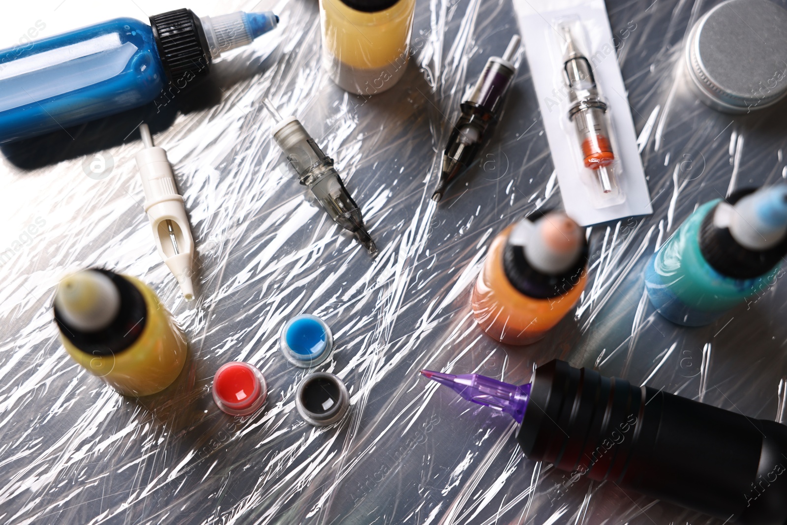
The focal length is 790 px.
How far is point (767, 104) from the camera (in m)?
0.241
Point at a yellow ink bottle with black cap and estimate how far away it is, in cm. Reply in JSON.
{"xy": [119, 330], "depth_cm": 18.2}
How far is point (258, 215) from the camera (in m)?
0.233
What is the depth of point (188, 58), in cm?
22.5
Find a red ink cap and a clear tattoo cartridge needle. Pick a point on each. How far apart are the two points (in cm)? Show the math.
Red ink cap: pixel (239, 389), depth ~ 22.0 cm
Clear tattoo cartridge needle: pixel (590, 118), depth ~ 23.2 cm
Gap in the image plane ~ 12.6 cm
Depth gap = 23.2 - 22.0 = 1.2 cm
Total distance = sqrt(gap in the image plane**2 + depth gap**2) = sqrt(12.6**2 + 1.2**2) = 12.7 cm
